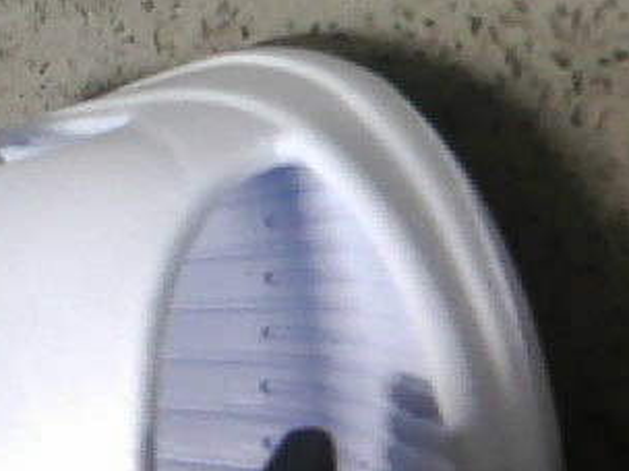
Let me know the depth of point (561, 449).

The camera is 10.2 centimetres from point (561, 449).

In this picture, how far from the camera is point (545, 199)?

I'd say 12.6 centimetres.

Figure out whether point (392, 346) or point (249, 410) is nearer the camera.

Point (392, 346), it seems.

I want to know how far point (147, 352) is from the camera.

It's about 12.2 centimetres away.

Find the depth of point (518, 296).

Close to 10.6 centimetres.

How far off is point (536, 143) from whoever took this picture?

Depth: 12.7 centimetres.

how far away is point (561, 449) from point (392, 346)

Somewhere around 2.6 centimetres.

